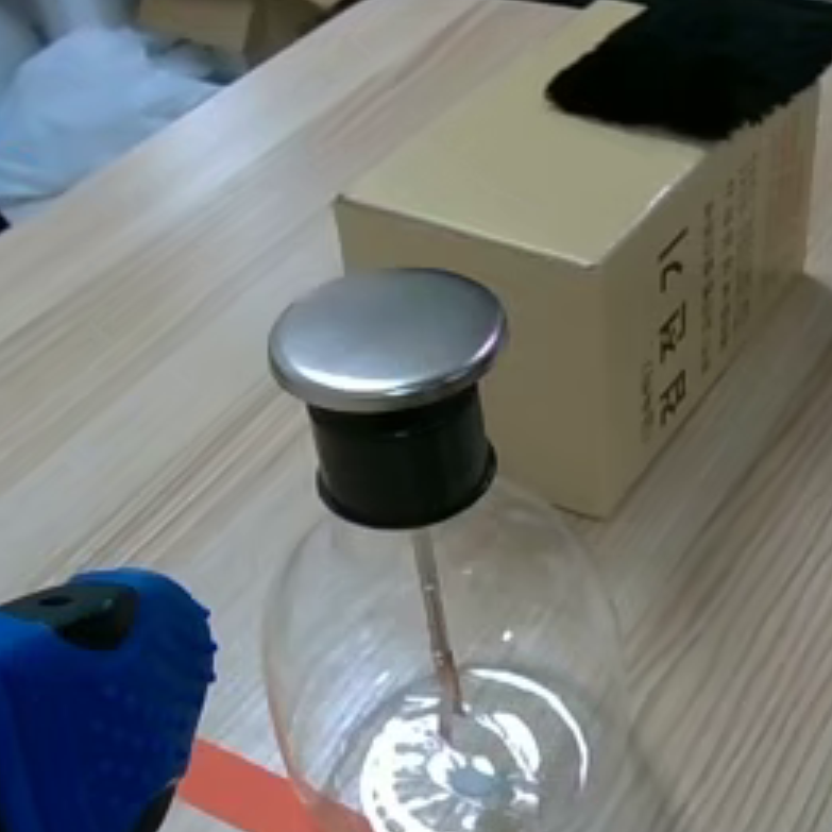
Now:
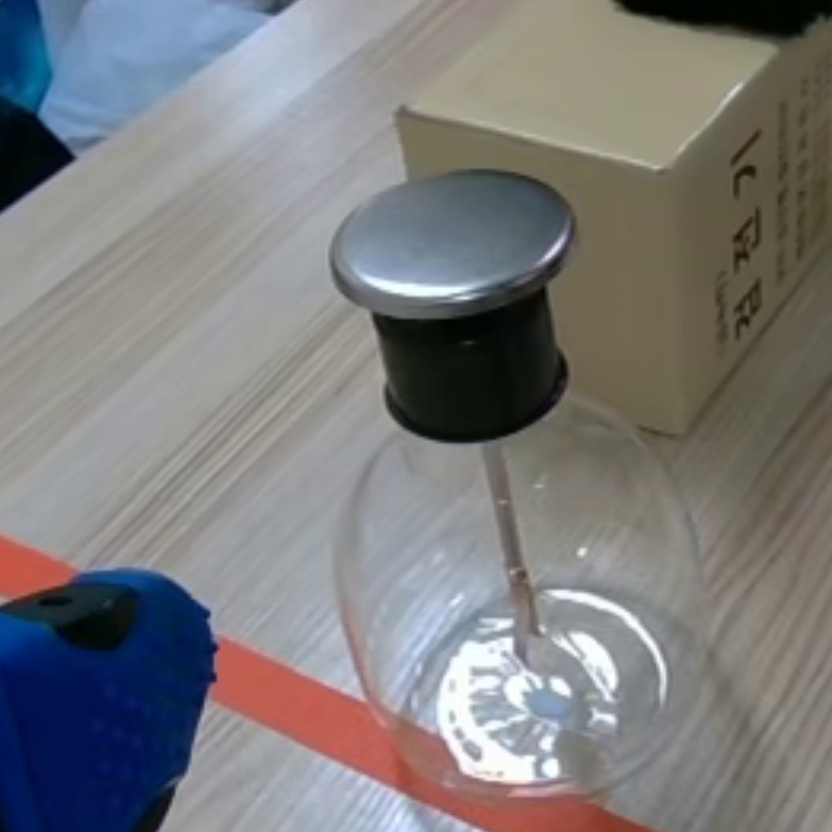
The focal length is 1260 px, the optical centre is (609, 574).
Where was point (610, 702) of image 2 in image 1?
[532, 782]
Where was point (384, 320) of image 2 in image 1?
[317, 410]
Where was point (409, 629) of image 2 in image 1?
[334, 706]
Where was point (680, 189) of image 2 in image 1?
[609, 284]
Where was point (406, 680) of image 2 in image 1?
[329, 758]
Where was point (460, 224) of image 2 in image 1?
[394, 320]
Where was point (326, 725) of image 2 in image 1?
[248, 801]
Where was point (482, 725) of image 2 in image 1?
[405, 803]
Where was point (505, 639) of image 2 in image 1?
[429, 717]
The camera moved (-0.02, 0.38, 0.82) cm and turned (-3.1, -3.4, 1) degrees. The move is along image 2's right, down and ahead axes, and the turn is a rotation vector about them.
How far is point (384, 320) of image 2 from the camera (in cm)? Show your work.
In image 1: (317, 410)
Lens distortion: small
Corrected for the turn = (317, 410) rotated by (3.1, 3.4, -1) degrees = (389, 347)
Shift in y = 347 − 320 = 27 px
Pixels from centre = 347 − 574 = -227 px
Depth = (focal length × move down − pixels from centre × move ahead) / shift = (1260 × 0.38 − (-227) × 0.82) / 27 = (478.8 − (-186.14)) / 27 = 664.94 / 27 = 24.6 cm
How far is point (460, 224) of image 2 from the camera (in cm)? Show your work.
In image 1: (394, 320)
Lens distortion: small
Corrected for the turn = (394, 320) rotated by (3.1, 3.4, -1) degrees = (463, 254)
Shift in y = 254 − 224 = 30 px
Pixels from centre = 254 − 574 = -320 px
Depth = (focal length × move down − pixels from centre × move ahead) / shift = (1260 × 0.38 − (-320) × 0.82) / 30 = (478.8 − (-262.4)) / 30 = 741.2 / 30 = 24.7 cm
